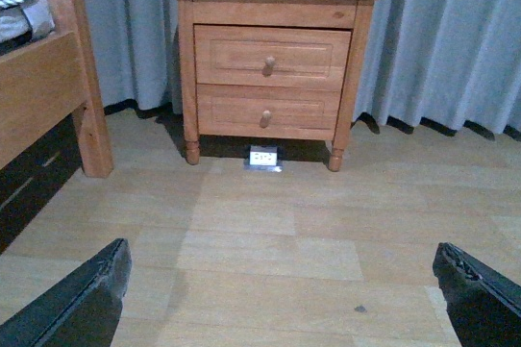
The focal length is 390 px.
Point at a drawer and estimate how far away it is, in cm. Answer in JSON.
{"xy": [235, 55], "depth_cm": 93.5}
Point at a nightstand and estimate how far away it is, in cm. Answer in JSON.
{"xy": [271, 47], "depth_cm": 92.5}
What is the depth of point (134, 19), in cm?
114.2
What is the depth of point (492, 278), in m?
0.083
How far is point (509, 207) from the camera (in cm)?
100.9
